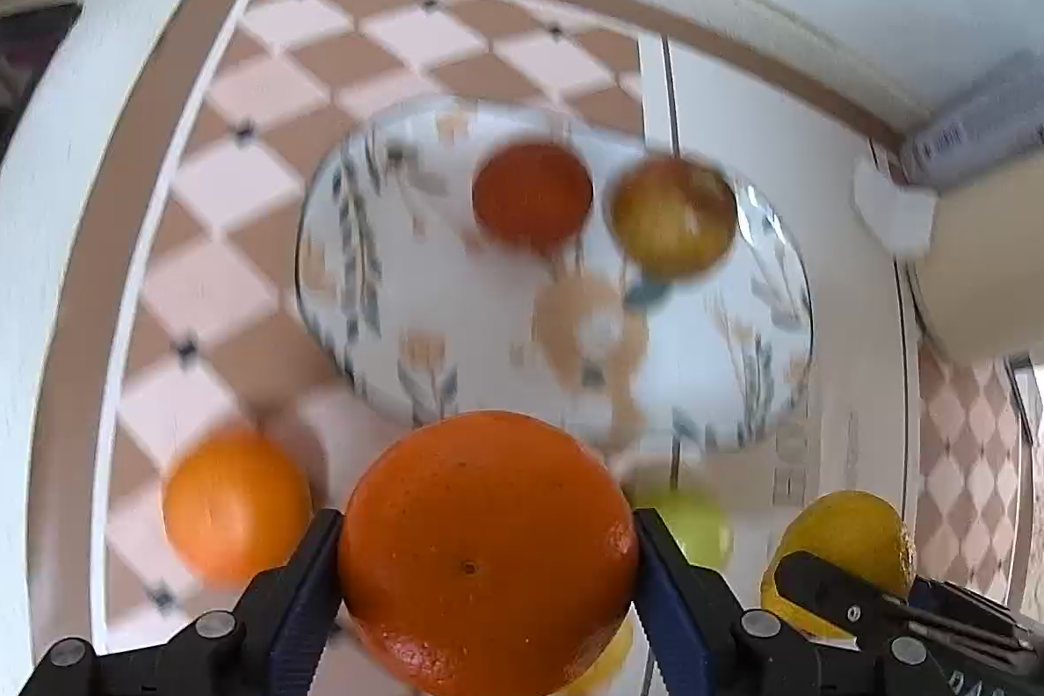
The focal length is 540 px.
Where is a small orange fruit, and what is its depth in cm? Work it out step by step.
Position in the image: (533, 199)
Edge pixels: (478, 169), (587, 217)
Size in the image = sqrt((587 - 478)**2 + (217 - 169)**2) = 119 px
Physical size ~ 5.2 cm
Distance = focal length * physical size / size in the image = 540 * 5.2 / 119 = 23.6 cm
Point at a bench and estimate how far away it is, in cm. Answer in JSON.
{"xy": [41, 342], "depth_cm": 20.9}
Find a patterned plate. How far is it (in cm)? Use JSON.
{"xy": [393, 342], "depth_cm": 23.8}
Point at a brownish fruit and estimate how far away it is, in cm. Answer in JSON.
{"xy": [674, 214], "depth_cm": 22.2}
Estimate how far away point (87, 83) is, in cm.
22.8
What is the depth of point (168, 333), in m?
0.23
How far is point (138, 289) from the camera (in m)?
0.23
